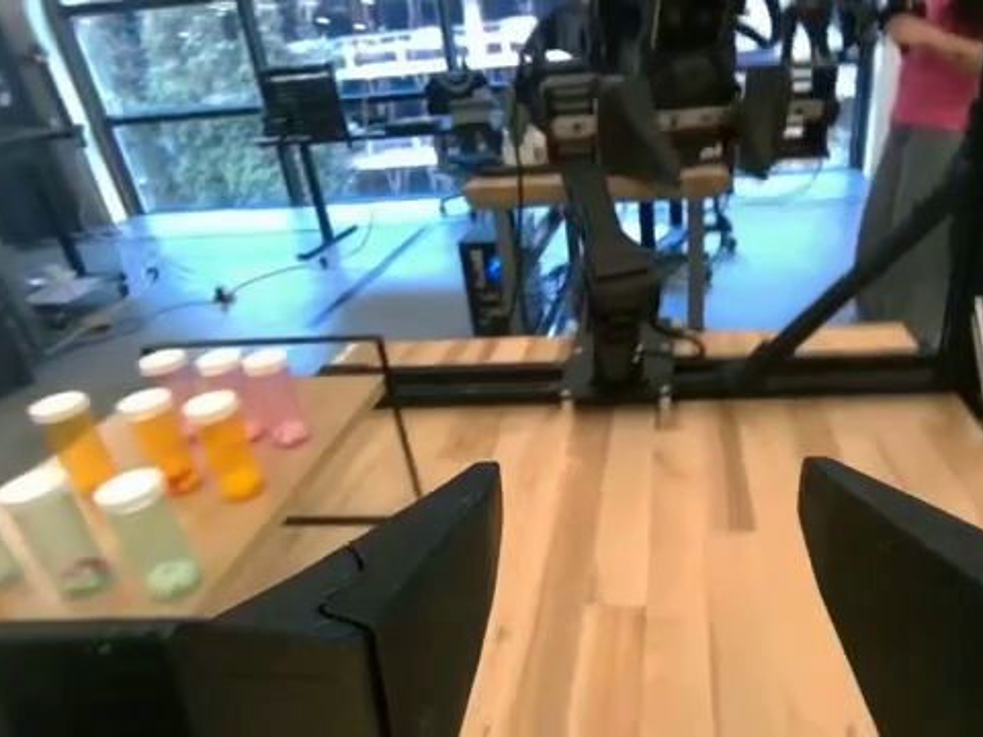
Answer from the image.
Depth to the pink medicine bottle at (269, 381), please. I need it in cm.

I'd estimate 42 cm.

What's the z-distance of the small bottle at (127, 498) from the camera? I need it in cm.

It's roughly 29 cm from the lens.

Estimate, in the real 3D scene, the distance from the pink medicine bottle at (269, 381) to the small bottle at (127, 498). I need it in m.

0.14 m

